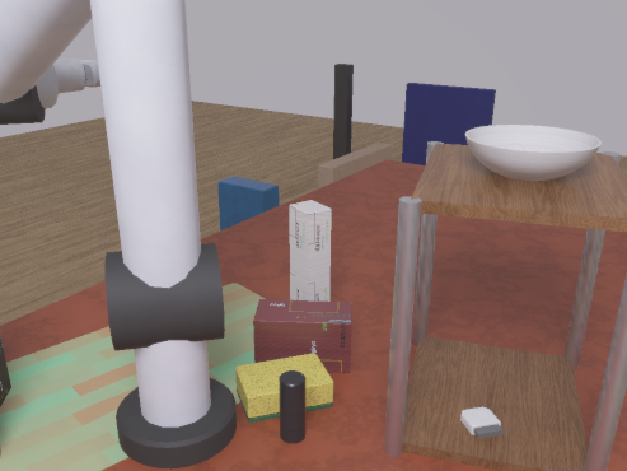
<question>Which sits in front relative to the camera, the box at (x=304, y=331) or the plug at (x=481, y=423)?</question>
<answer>The plug</answer>
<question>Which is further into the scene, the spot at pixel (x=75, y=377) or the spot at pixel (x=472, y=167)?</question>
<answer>The spot at pixel (x=75, y=377)</answer>
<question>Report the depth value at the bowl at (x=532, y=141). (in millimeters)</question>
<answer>Around 711 millimetres</answer>
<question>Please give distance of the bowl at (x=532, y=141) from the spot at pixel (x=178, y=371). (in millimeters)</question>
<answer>Around 456 millimetres</answer>
